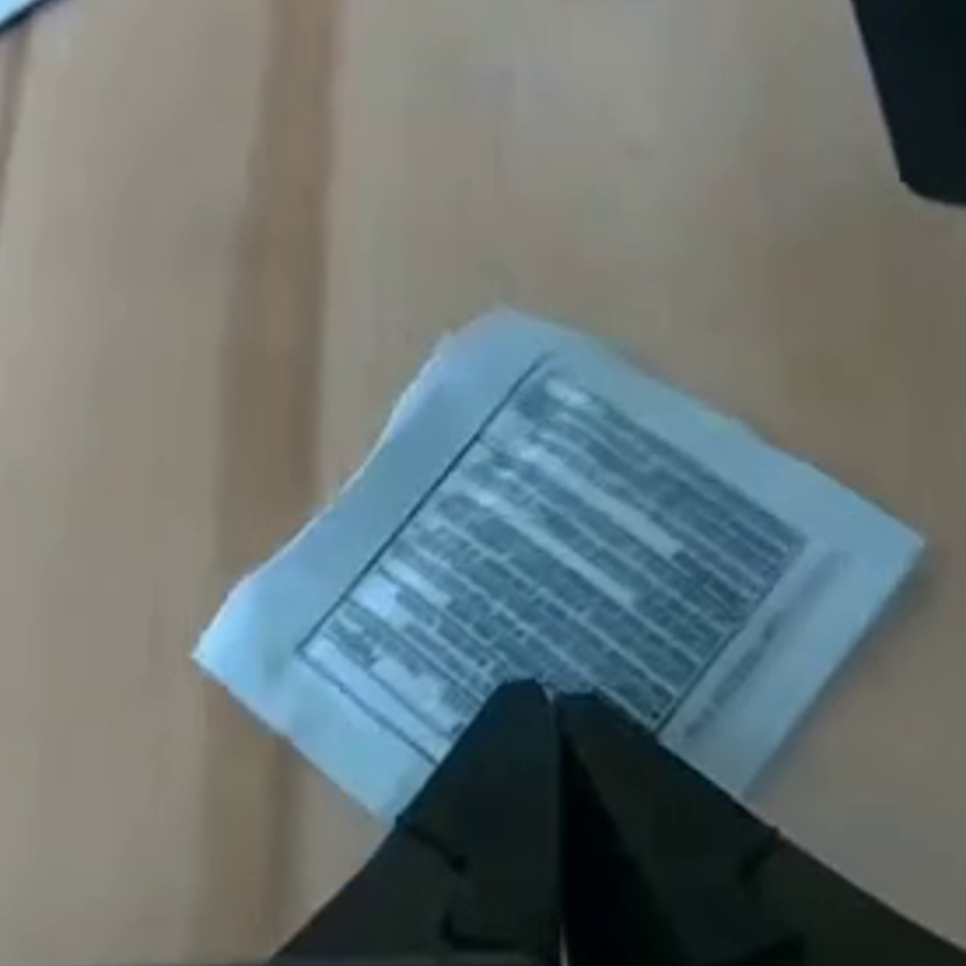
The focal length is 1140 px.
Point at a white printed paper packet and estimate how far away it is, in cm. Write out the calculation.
Position in the image: (572, 537)
Edges: (362, 467), (766, 761)
Size in the image = √((766 - 362)² + (761 - 467)²) = 500 px
True size ≈ 5.2 cm
Depth = focal length · true size / size in the image = 1140 · 5.2 / 500 = 11.9 cm
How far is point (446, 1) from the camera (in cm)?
15.0
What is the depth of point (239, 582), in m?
0.122
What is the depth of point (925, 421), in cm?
12.1
